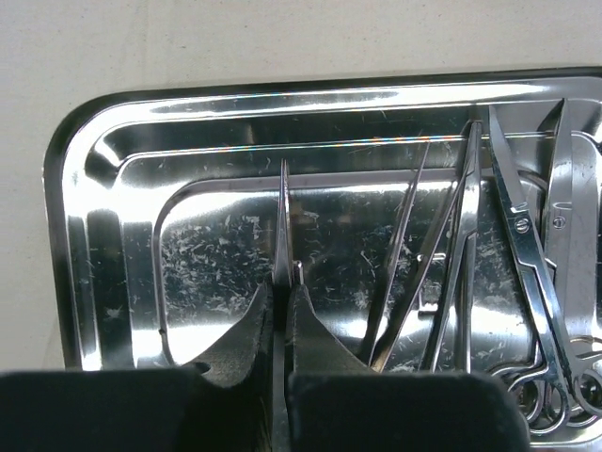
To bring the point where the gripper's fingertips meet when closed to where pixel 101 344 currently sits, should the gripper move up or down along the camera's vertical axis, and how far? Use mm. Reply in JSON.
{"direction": "down", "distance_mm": 26}

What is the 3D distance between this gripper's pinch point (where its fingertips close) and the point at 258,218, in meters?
0.031

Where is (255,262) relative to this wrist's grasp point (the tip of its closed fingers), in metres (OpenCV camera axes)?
(-0.013, -0.011, 0.005)

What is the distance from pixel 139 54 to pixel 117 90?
0.018m

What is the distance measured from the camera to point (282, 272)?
148 millimetres

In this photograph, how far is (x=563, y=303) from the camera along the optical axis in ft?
0.490

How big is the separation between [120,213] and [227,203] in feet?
0.149

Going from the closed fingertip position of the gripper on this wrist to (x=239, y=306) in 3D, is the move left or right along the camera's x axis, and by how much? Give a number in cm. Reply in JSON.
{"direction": "left", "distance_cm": 2.0}

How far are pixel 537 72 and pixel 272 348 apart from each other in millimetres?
143

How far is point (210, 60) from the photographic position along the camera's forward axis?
0.147 metres

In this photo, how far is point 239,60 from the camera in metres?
0.147

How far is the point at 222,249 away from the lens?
153 mm

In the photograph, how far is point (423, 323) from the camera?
15.4 centimetres

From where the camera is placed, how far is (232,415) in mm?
48

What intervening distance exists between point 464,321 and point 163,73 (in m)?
0.161

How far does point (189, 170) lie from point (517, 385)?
0.537 feet

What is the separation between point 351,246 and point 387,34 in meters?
0.086

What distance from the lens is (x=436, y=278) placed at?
0.151 m

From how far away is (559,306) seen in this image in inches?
5.85

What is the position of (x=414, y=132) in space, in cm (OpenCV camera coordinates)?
(4.3, -3.9, 14.6)

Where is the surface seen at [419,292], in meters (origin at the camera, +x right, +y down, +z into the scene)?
(0.047, 0.026, 0.152)

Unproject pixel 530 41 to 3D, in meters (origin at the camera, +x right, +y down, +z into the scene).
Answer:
(0.089, -0.074, 0.144)
